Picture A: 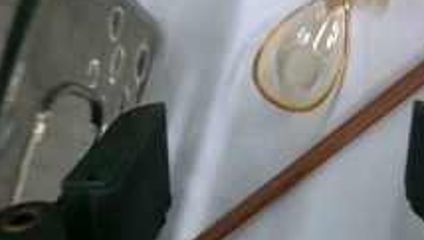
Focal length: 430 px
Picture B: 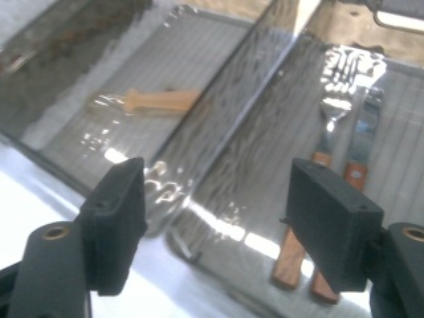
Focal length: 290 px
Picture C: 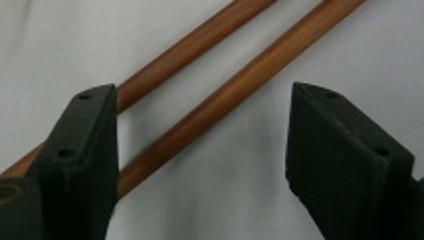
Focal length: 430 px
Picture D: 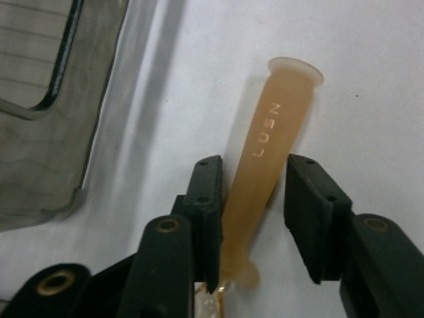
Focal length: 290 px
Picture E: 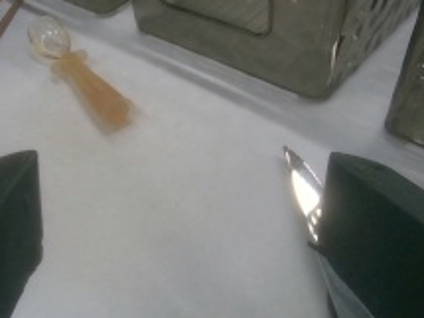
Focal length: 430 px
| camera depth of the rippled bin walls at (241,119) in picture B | 16.5 centimetres |
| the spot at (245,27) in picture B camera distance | 32.6 centimetres |
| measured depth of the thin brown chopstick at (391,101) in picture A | 14.0 centimetres |
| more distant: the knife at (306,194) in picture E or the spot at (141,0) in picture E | the spot at (141,0) in picture E |
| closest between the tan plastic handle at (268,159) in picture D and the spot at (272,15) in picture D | the tan plastic handle at (268,159) in picture D |
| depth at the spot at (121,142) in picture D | 11.7 centimetres |
